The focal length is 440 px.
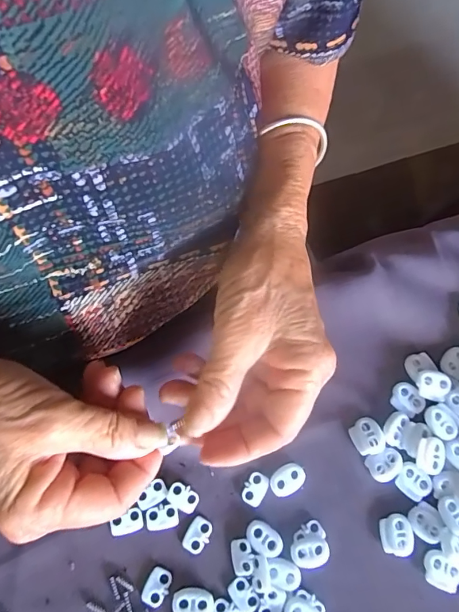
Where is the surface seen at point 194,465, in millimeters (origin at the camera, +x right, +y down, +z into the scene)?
(-22, 98, 274)

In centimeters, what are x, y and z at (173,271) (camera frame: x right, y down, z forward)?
(-3.3, -2.1, 26.2)

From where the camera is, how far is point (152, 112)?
17.5 cm

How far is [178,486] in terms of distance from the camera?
266 millimetres

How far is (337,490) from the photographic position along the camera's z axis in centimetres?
27.3

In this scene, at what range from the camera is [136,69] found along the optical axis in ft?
0.53

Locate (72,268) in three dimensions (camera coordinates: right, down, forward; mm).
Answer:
(-80, -19, 226)

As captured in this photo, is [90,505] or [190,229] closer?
[90,505]

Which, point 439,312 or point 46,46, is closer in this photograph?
point 46,46

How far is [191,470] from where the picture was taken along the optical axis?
0.893 feet

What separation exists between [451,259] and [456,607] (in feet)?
0.74

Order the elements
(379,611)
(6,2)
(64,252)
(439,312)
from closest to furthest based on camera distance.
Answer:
(6,2) → (64,252) → (379,611) → (439,312)

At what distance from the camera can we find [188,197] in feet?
0.69

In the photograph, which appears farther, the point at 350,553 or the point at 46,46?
the point at 350,553

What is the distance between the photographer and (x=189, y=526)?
260 mm

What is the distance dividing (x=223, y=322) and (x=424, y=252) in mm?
190

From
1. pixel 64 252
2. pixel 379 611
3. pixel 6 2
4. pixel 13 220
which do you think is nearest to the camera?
pixel 6 2

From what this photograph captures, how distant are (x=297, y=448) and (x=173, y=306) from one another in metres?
0.12

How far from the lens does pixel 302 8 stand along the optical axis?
0.804 ft

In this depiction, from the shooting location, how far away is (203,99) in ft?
0.63

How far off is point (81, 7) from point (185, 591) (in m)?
0.27

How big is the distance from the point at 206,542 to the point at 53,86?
242 millimetres
